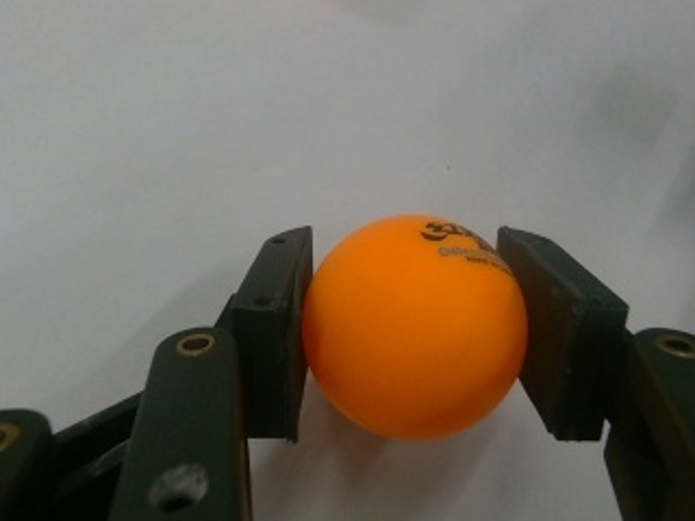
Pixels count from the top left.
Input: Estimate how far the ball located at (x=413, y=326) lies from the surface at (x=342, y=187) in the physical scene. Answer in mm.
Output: 77 mm
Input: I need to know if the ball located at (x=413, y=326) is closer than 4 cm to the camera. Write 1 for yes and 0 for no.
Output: 0
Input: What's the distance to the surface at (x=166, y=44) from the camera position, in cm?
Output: 17 cm
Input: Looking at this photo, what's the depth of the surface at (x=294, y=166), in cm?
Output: 15 cm
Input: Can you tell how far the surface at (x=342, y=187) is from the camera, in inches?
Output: 6 in
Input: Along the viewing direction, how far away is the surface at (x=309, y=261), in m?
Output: 0.10 m
